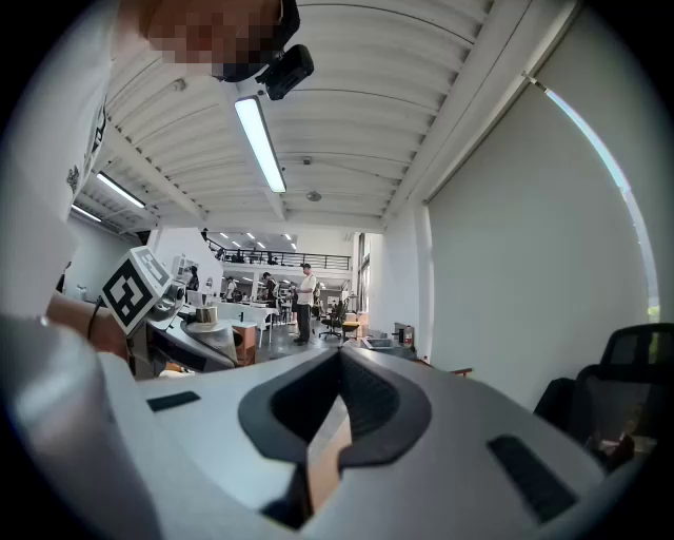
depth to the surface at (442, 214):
62 inches
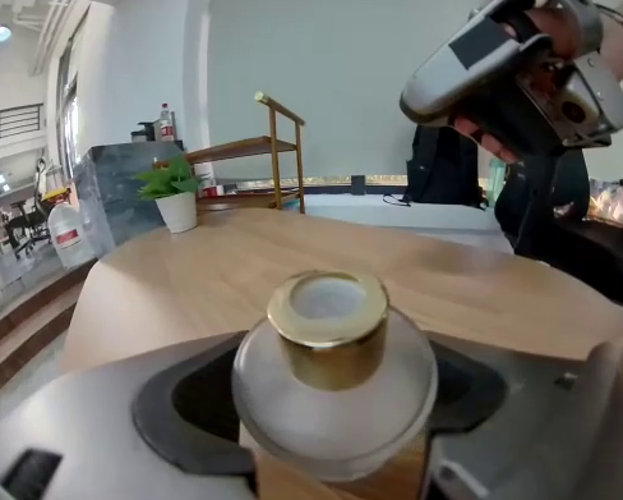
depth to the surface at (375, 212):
33 inches
